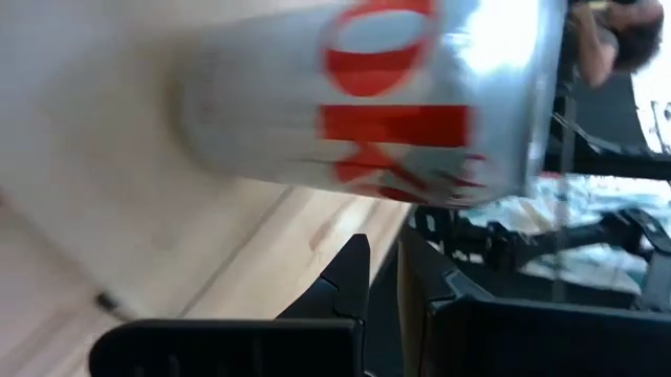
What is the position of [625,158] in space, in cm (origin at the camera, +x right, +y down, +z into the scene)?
(40.9, -4.7, 47.8)

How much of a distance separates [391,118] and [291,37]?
1.68 inches

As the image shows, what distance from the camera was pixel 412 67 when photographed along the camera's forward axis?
8.1cm

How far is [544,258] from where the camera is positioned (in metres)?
0.73

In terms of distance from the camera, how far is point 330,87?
95 millimetres

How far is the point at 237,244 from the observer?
0.17 m

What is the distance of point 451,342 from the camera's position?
0.214 feet

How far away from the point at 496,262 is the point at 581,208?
1.84 metres

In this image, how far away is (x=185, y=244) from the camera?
0.14 meters

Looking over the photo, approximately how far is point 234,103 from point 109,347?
9.5 cm

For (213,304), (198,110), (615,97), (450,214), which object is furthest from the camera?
(615,97)

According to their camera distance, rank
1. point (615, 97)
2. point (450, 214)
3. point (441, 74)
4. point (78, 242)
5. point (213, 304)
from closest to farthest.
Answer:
1. point (441, 74)
2. point (78, 242)
3. point (213, 304)
4. point (450, 214)
5. point (615, 97)

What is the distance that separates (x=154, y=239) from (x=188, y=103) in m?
0.05

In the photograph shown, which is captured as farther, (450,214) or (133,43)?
(450,214)

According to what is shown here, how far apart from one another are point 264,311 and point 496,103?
0.775 feet

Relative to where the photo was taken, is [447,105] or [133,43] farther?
[133,43]

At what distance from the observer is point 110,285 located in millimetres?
118

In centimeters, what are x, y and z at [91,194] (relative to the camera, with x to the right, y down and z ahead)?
(-8.1, 0.1, 11.0)

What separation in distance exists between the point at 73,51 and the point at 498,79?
0.12 meters

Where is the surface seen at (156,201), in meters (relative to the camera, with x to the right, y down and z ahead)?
(-0.069, 0.004, 0.129)

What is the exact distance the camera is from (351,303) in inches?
2.47

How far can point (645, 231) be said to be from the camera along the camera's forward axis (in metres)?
0.67

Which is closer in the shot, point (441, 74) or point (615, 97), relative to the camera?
point (441, 74)
